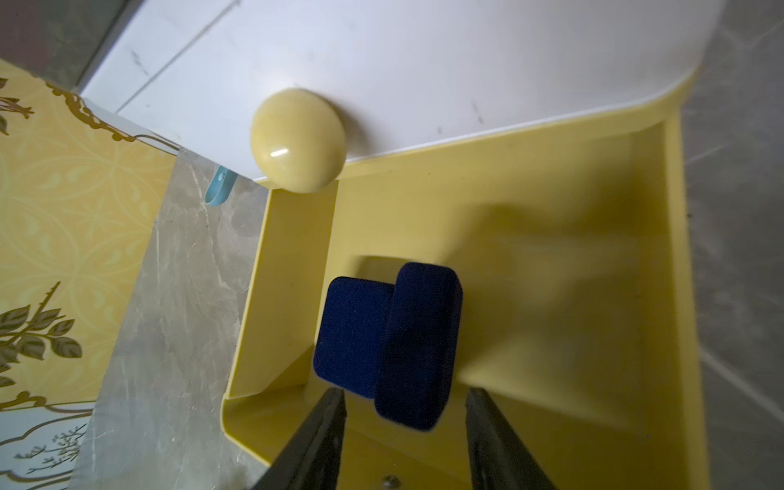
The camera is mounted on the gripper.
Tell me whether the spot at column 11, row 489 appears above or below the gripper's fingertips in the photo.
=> below
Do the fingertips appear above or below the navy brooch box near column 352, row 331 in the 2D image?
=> below
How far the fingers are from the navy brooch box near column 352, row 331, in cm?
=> 6.9 centimeters
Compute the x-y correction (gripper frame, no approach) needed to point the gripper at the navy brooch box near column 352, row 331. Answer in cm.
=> 2.8 centimeters to the left, 2.3 centimeters down
